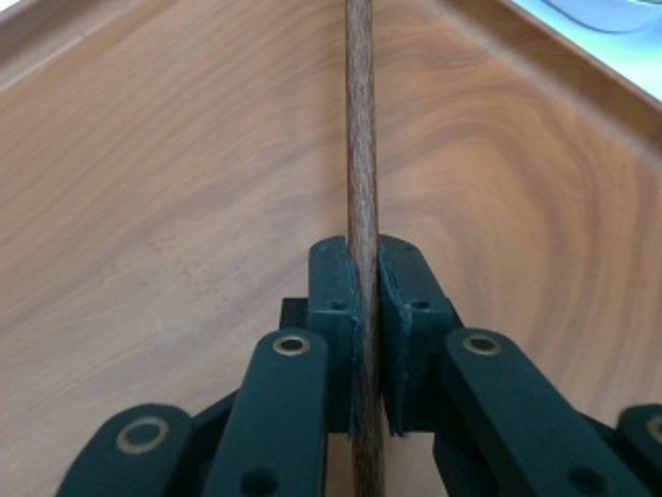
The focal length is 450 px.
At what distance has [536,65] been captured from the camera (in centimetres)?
14.8

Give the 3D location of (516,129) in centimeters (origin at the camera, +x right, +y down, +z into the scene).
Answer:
(5.8, -3.7, 14.1)

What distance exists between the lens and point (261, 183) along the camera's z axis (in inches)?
4.92

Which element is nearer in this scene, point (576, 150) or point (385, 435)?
point (385, 435)

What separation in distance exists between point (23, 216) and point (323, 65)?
9.7cm

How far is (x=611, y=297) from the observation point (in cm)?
12.5

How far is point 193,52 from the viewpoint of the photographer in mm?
138

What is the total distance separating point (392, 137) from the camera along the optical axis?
0.14 meters

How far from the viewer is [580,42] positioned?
0.16 m

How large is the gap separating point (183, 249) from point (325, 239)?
0.122 feet

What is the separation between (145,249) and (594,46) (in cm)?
16.6

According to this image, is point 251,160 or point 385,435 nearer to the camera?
point 385,435

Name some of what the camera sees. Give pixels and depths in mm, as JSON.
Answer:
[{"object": "thin brown stick", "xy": [358, 125], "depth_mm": 99}]

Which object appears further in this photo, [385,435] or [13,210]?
[13,210]

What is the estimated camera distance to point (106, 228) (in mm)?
116

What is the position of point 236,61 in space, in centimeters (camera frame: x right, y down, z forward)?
(-2.9, -5.8, 13.8)

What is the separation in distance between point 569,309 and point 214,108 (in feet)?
0.38

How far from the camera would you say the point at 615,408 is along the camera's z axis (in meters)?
0.12
